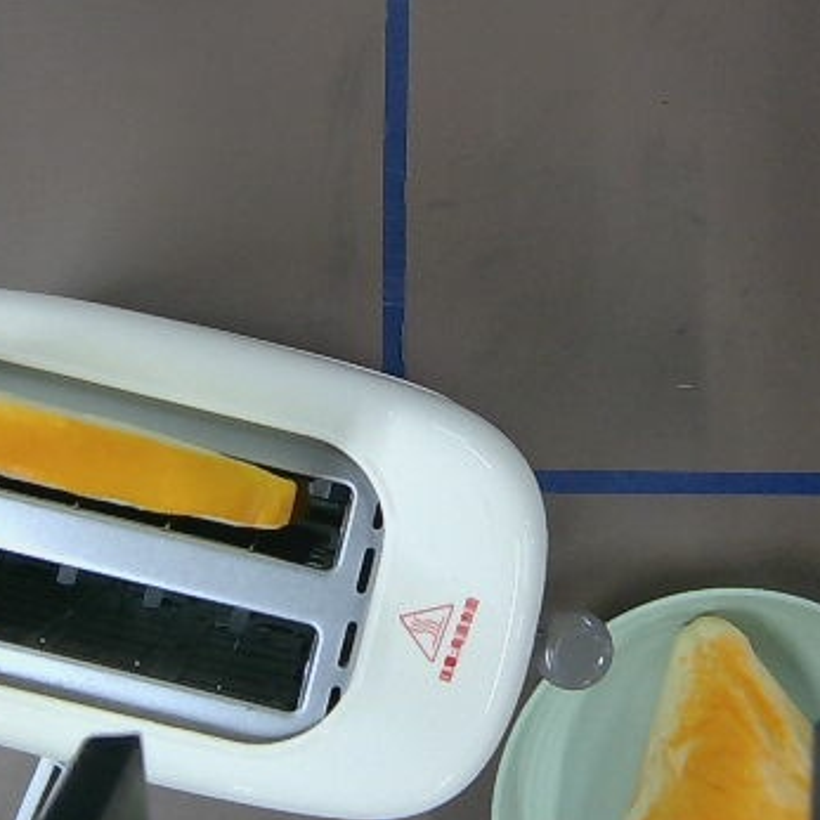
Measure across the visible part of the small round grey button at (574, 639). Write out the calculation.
Physical size ≈ 2.3 cm
Endpoints: (574, 610), (574, 688)
Size in the image = 688 - 610 = 78 px
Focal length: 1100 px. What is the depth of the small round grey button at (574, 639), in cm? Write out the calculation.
Depth = focal length × physical size / size in the image = 1100 × 2.3 / 78 = 32.4 cm
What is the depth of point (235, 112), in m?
0.475
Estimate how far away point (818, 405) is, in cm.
47.9
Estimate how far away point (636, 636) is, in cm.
47.1
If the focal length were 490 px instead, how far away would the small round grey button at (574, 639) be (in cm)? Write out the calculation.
Depth = focal length × physical size / size in the image = 490 × 2.3 / 78 = 14.4 cm
